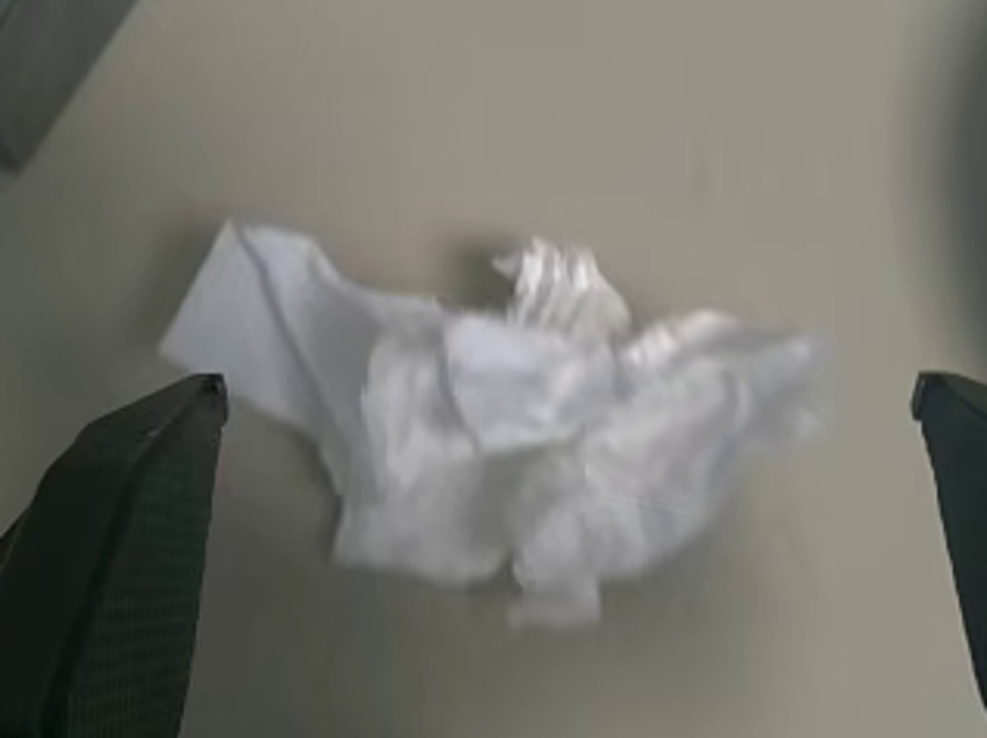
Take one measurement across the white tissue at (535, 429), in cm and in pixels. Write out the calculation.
Real size ≈ 8.3 cm
Endpoints: (179, 314), (730, 492)
Apparent size = √((730 − 179)² + (492 − 314)²) = 579 px
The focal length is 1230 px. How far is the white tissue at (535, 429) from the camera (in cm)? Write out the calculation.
Depth = focal length × real size ÷ apparent size = 1230 × 8.3 ÷ 579 = 17.6 cm
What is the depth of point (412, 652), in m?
0.161
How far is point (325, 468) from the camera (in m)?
0.171
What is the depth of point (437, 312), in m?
0.177
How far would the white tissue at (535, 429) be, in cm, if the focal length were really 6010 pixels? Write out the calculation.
Depth = focal length × real size ÷ apparent size = 6010 × 8.3 ÷ 579 = 86.2 cm
